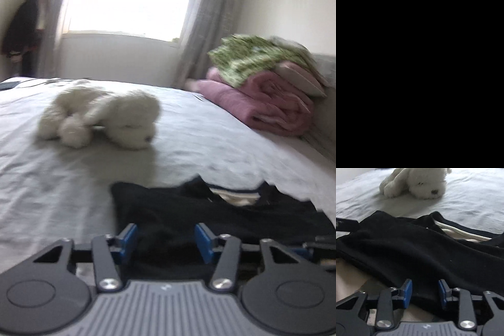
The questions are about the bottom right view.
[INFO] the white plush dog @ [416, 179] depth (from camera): 37 cm
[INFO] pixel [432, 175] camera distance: 36 cm
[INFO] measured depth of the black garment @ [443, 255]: 19 cm
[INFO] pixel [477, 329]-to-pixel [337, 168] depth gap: 133 cm
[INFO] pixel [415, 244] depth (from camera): 21 cm
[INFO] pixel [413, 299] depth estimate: 14 cm
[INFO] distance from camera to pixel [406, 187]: 44 cm
